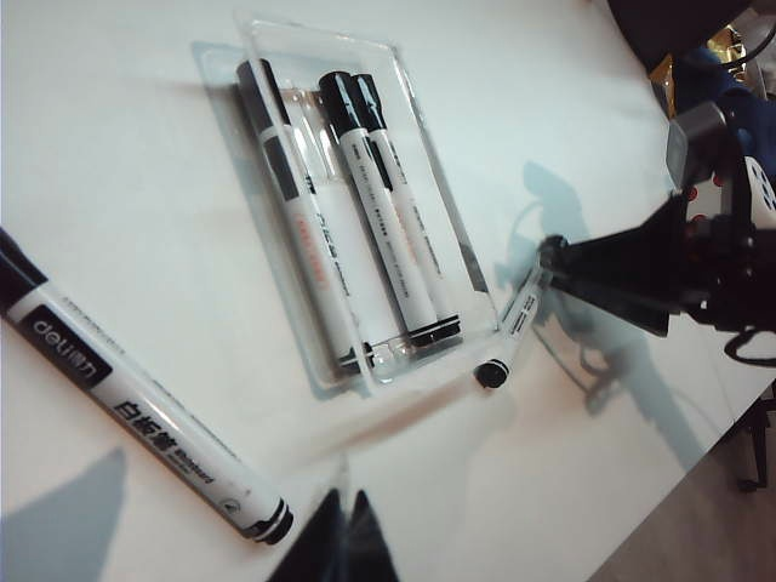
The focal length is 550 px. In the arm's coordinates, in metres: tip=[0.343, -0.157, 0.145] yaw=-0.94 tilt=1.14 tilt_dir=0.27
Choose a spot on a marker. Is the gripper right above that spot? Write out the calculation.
Marker: at (46, 318)
Where the gripper would land: (142, 548)
Error right in the image: about -0.047 m
Error up in the image: about 0.056 m
Image right, in the arm's axes = (cos(yaw), sin(yaw)) = (cos(-0.94), sin(-0.94)) = (0.590, -0.808)
Image up, in the arm's axes = (-sin(yaw), cos(yaw)) = (0.808, 0.590)
Move = error right * image right + error up * image up = -0.047 * (0.590, -0.808) + 0.056 * (0.808, 0.590) = (0.018, 0.071) m
Goal = tip + move = (0.343, -0.157) + (0.018, 0.071) = (0.361, -0.086) m
Length of the move = sqrt(0.018^2 + 0.071^2) = 0.073 m
Lined up (within 0.02 m)? 0.073 >= 0.02, so no
